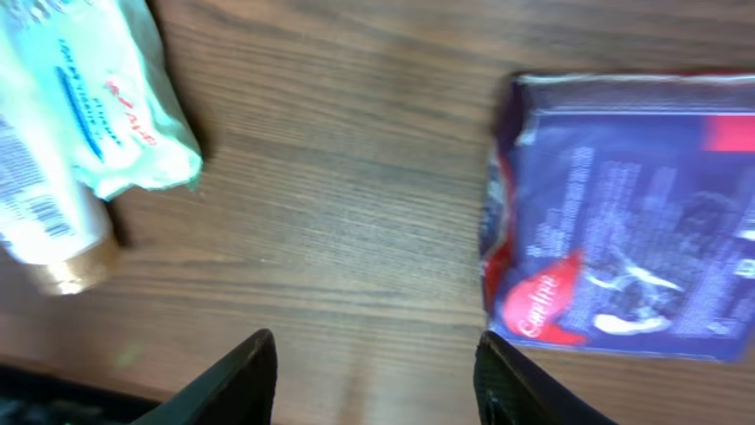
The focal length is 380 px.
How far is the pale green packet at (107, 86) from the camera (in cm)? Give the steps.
Physical span ≈ 5.9 cm
Edge pixels: (50, 107), (163, 67)
Span in the image = √((163 − 50)² + (107 − 67)²) = 120 px
Depth = focal length × physical span ÷ span in the image = 380 × 5.9 ÷ 120 = 18.7 cm
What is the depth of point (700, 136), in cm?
13.2
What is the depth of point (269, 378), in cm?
9.1
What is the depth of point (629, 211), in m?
0.147
